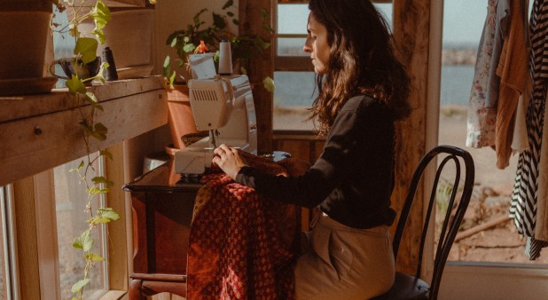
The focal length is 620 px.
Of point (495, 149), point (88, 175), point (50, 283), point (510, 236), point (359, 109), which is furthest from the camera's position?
point (510, 236)

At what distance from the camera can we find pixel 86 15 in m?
1.86

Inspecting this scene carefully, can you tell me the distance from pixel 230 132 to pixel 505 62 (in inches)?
51.4

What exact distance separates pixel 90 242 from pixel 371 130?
0.93 m

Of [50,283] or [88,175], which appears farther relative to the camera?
[88,175]

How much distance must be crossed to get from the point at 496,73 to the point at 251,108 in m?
1.20

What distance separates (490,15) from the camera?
285 cm

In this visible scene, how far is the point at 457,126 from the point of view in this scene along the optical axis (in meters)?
4.34

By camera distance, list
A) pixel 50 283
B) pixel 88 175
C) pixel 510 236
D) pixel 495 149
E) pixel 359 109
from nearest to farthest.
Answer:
pixel 359 109
pixel 50 283
pixel 88 175
pixel 495 149
pixel 510 236

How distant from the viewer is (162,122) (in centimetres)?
265

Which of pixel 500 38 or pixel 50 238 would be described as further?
pixel 500 38

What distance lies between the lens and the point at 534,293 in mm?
3213

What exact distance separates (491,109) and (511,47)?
304 millimetres

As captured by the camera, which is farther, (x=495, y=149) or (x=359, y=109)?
(x=495, y=149)

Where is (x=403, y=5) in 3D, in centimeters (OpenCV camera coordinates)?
(63, -70, 299)

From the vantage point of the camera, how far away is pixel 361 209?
1.74 meters

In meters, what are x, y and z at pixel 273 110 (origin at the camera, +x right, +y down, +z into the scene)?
(0.00, -0.20, 3.11)

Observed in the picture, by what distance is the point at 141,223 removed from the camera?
2.00 m

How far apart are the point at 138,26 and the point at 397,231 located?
1.23m

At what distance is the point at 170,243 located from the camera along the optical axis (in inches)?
78.7

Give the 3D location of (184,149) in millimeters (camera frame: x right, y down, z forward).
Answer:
(-300, -1, 2078)

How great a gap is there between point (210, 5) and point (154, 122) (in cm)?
75

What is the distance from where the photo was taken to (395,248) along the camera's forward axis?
2.16m
